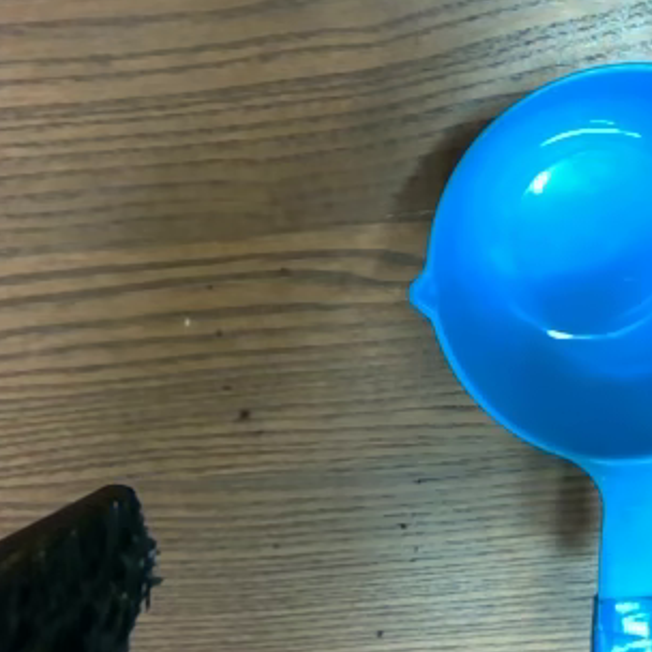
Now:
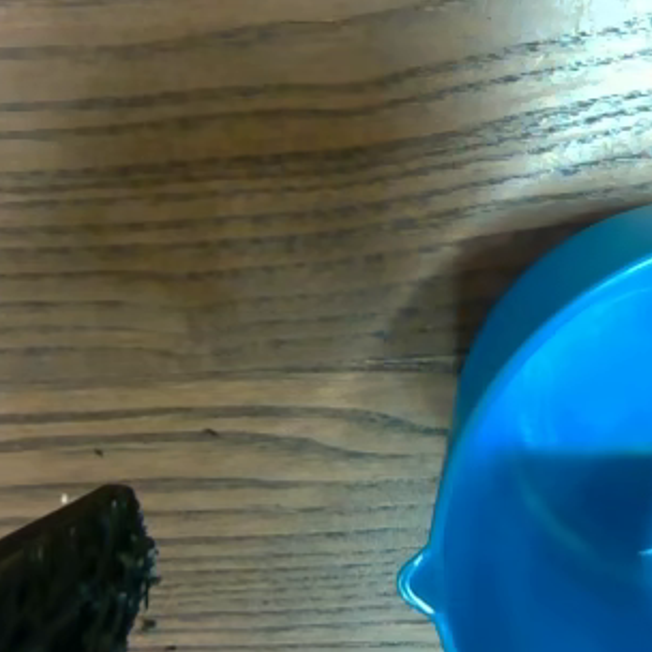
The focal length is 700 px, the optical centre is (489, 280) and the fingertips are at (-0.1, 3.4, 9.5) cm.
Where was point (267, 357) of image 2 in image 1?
[322, 215]
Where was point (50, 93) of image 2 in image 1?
[178, 42]
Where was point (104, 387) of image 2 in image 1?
[214, 240]
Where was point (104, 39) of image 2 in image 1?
[212, 6]
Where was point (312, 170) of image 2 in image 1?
[347, 85]
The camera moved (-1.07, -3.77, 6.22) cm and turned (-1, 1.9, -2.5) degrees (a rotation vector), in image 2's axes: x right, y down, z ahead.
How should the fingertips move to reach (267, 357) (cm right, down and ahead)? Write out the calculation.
Same point in image 1: (322, 215)
Lens distortion: small
Corrected for the turn = (322, 215) rotated by (1, -1.9, 2.5) degrees = (300, 194)
Parallax in y = 194 - 357 = -163 px
Pixels from centre = 194 - 280 = -86 px
Depth = (focal length · move down - pixels from centre · move ahead) / parallax = (700 · (-3.77) - (-86) · 6.22) / (-163) = (-2639 - (-534.92)) / (-163) = -2104.08 / (-163) = 12.9 cm
Right of the camera = (x - centre x) · depth / focal length = (267 - 489) · 12.9 / 700 = -4.1 cm
Down from the camera = (y - centre y) · depth / focal length = (357 - 280) · 12.9 / 700 = 1.4 cm
From the fingertips = (right, down, depth) - fingertips = (-4.1, 1.4, 12.9) - (-0.1, 3.4, 9.5) = (-4.0, -2.0, 3.4) cm
Between the fingers? no
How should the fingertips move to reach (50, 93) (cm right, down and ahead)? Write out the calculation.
Same point in image 1: (178, 42)
Lens distortion: small
Corrected for the turn = (178, 42) rotated by (1, -1.9, 2.5) degrees = (159, 10)
Parallax in x = 159 - 50 = 109 px
Pixels from centre = 159 - 489 = -330 px
Depth = (focal length · move right - pixels from centre · move ahead) / parallax = (700 · (-1.07) - (-330) · 6.22) / 109 = (-749 - (-2052.6)) / 109 = 1303.6 / 109 = 12.0 cm
Right of the camera = (x - centre x) · depth / focal length = (50 - 489) · 12.0 / 700 = -7.5 cm
Down from the camera = (y - centre y) · depth / focal length = (93 - 280) · 12.0 / 700 = -3.2 cm
From the fingertips = (right, down, depth) - fingertips = (-7.5, -3.2, 12.0) - (-0.1, 3.4, 9.5) = (-7.4, -6.6, 2.5) cm
Between the fingers? no
